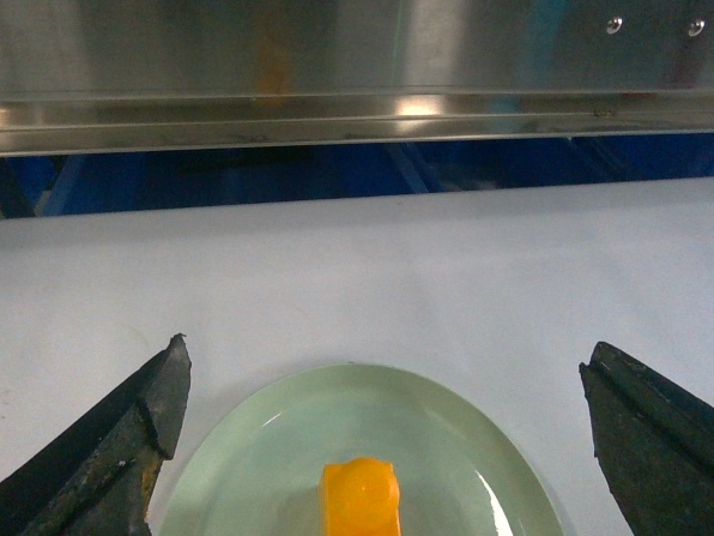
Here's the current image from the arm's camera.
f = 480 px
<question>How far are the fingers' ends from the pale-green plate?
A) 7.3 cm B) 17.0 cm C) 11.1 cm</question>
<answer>B)</answer>
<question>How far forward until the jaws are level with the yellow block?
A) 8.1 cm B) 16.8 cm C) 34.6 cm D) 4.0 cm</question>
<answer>D)</answer>
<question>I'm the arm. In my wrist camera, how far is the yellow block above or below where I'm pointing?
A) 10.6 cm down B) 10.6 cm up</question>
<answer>A)</answer>
